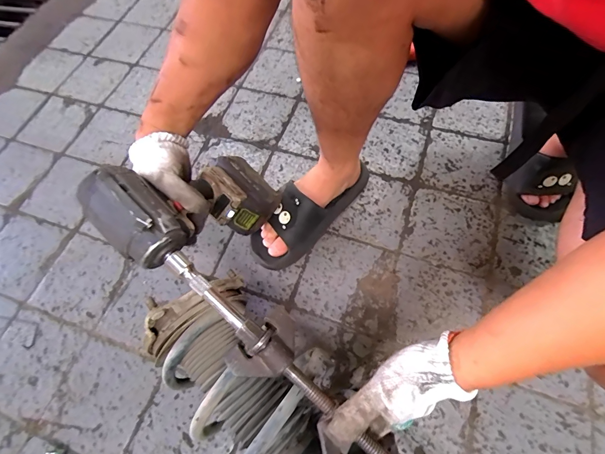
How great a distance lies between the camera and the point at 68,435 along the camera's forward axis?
513 millimetres

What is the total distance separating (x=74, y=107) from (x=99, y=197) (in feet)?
2.186

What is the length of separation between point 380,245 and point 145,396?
46.5 centimetres

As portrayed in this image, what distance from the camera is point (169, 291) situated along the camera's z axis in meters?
0.594

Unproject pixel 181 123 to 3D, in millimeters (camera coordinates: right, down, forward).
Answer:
(-156, -132, 420)

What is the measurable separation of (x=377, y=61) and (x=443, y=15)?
0.061m

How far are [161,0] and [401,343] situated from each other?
1116mm

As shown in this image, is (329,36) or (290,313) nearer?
(329,36)

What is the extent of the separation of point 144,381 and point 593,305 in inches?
23.11

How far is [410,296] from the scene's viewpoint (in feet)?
1.811

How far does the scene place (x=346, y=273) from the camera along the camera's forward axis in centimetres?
57.9

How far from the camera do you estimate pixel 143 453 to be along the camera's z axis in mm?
493

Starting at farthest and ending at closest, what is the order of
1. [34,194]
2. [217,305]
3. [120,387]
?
[34,194] → [120,387] → [217,305]

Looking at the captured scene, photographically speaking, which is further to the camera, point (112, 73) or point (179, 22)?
point (112, 73)

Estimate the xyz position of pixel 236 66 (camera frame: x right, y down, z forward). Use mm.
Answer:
(-82, -200, 407)

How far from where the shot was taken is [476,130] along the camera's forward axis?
698 mm

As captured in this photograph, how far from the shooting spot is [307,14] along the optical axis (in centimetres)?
27.2

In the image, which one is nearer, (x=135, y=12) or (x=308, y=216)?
(x=308, y=216)

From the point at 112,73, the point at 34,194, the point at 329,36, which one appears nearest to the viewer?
the point at 329,36

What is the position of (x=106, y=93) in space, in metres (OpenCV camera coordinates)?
(-0.496, -0.337, 0.828)

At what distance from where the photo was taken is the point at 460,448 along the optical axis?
0.461 meters

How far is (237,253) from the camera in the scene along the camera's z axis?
2.009ft

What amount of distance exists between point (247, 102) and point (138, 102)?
0.277 meters
